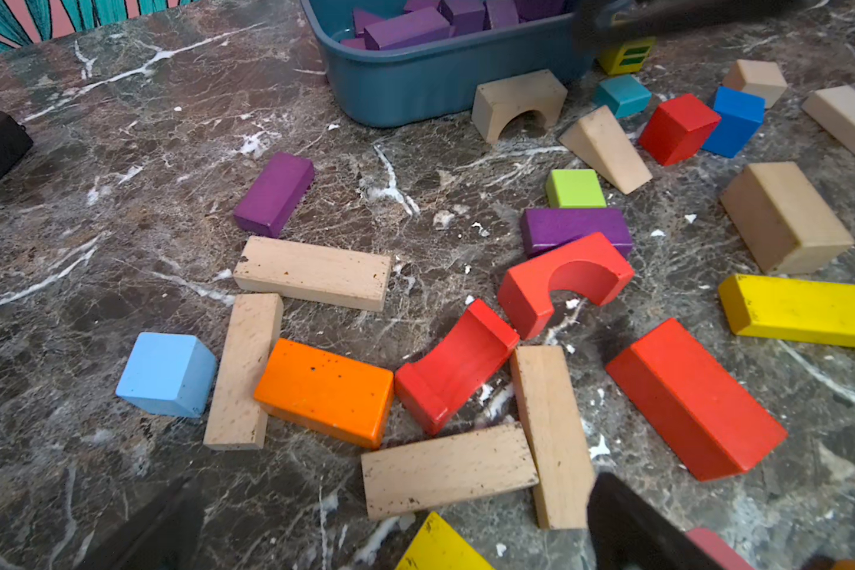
Distance the end effector must still advance to draw level with the light blue cube @ 172,365? Measure in cm. Leave out the unit. Answer: 8.5
Tell me the gap between the fingertips and the orange block @ 333,394. Measure in cm. Leave out the unit. Answer: 8.7
Should the TCP slide left or right to align with the long yellow bar @ 781,308? Answer: right
Please report the left/right offset of the light blue cube @ 172,365 from the gripper. Measure in cm. Answer: left 10.3
So how far away from us is the long yellow bar @ 781,308 in this picture? Measure in cm. Leave out the unit. Answer: 21.0
